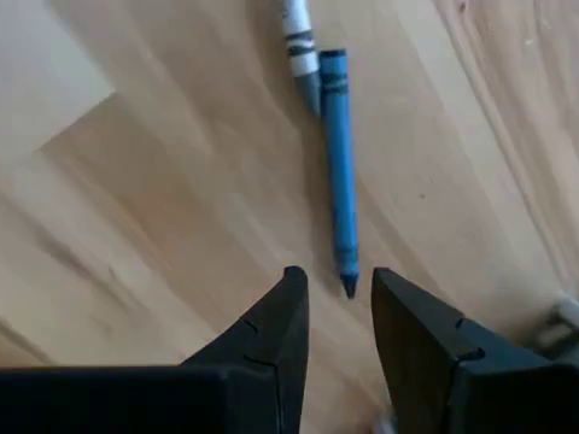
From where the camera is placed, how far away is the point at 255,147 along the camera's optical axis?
0.446ft

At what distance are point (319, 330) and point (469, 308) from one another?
0.228 feet

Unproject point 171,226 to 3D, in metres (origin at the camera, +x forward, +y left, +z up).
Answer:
(0.143, 0.042, -0.003)

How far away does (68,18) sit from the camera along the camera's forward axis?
117mm

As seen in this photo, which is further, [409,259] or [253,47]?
[409,259]

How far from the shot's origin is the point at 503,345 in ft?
0.21

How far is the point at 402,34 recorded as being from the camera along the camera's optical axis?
0.13 meters

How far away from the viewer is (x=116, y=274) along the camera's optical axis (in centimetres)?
14.7

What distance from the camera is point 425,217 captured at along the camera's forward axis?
15.3cm

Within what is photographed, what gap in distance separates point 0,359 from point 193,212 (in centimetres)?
9.5

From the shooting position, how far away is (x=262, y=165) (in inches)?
5.45

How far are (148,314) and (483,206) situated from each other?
139 mm

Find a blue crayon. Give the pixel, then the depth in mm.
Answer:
(338, 169), 135 mm

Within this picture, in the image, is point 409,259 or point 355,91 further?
point 409,259

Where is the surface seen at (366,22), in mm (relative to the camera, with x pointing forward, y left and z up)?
(125, -25, 63)

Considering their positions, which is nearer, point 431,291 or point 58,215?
point 58,215

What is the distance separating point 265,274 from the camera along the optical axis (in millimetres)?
154

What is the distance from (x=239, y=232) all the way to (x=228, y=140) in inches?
1.34
